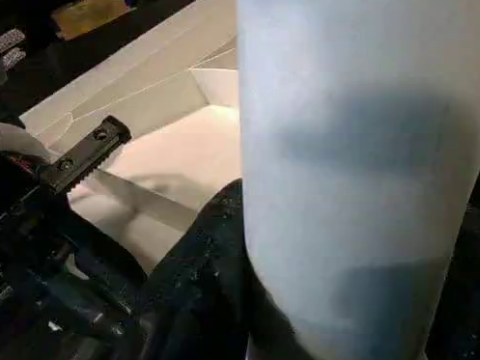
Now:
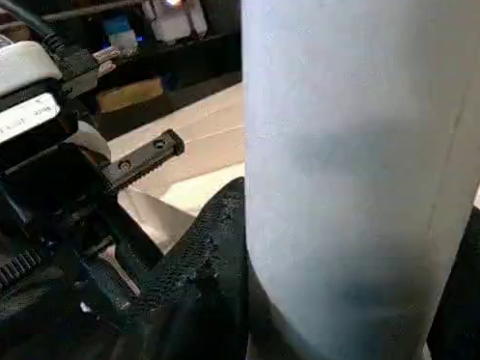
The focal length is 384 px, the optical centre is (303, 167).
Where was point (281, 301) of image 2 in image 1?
moved
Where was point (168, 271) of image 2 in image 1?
on the gripper
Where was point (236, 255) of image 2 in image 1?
on the gripper
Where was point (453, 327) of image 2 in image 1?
on the gripper
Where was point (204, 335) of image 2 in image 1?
on the gripper
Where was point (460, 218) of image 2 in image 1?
on the gripper
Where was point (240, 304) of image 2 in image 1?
on the gripper
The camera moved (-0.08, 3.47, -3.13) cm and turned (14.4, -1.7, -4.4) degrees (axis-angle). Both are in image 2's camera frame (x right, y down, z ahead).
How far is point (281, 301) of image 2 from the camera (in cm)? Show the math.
Same point in image 1: it moved, so can't triangulate
Depth by eye: about 7.1 cm
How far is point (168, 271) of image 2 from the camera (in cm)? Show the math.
Same point in image 1: it moves with the camera, so can't triangulate
Depth by eye: about 6.9 cm
